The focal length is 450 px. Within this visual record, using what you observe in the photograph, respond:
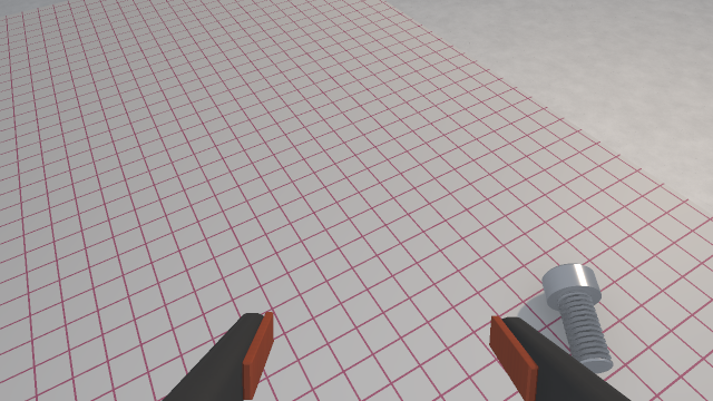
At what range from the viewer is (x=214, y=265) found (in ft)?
1.062

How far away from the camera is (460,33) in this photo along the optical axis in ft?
6.100

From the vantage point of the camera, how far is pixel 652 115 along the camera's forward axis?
4.735ft

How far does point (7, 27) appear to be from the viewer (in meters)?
0.606

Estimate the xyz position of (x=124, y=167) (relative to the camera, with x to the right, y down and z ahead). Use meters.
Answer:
(-0.206, -0.029, 0.401)

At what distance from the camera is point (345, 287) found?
306 millimetres

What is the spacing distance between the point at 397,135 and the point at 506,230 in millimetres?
136

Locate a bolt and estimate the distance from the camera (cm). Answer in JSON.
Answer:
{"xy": [578, 313], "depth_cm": 26.0}

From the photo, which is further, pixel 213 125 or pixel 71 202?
pixel 213 125

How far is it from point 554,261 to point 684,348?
86 millimetres

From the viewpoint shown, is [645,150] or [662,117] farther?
[662,117]

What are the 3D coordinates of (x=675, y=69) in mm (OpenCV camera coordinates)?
(1139, -467, 1610)

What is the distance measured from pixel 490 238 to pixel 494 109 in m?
0.158

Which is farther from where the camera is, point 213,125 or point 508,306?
point 213,125

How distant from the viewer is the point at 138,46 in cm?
55.2

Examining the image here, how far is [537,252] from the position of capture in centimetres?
31.8

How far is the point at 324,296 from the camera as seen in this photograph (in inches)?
11.89

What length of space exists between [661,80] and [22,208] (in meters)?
1.842
